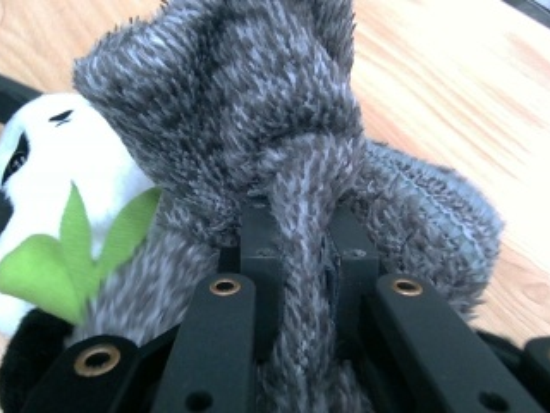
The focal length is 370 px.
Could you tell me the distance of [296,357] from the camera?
77 millimetres

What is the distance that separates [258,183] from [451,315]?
0.172 ft

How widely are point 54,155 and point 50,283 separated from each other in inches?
2.01

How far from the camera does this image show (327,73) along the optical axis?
88mm

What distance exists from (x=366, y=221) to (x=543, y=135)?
8.80 inches

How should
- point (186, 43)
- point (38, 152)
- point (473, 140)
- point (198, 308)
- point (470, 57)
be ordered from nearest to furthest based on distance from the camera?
point (198, 308) < point (186, 43) < point (38, 152) < point (473, 140) < point (470, 57)

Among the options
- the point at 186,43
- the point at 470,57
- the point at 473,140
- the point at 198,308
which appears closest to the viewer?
the point at 198,308

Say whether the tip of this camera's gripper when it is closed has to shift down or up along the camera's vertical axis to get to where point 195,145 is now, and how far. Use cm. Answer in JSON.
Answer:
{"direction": "up", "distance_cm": 2.2}

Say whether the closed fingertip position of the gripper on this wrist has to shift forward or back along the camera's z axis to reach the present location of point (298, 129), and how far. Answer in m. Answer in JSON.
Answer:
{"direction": "back", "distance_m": 0.021}

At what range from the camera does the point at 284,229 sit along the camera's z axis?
8.5cm

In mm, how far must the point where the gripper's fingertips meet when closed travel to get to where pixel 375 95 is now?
196

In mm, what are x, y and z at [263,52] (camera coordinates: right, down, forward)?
(-3, -36, 87)

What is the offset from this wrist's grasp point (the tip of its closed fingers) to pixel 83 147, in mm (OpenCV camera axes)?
(-77, -29, 25)

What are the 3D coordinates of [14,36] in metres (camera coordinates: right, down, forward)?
(-0.223, -0.145, 0.310)

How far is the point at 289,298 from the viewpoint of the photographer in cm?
8.0

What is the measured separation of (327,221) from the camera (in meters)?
0.09

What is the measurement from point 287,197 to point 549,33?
332 millimetres

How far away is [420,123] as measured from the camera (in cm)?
26.3

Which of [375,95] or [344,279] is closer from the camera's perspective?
[344,279]

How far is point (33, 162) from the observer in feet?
0.46

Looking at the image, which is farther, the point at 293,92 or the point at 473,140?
the point at 473,140

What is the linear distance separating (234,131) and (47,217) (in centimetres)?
8.3

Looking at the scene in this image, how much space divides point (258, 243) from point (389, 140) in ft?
0.66

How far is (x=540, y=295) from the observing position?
0.21 m

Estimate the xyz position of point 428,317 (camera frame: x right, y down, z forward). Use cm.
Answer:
(2.6, 1.9, 6.4)

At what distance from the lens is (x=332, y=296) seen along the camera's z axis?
8.1 cm

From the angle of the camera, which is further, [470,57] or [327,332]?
[470,57]
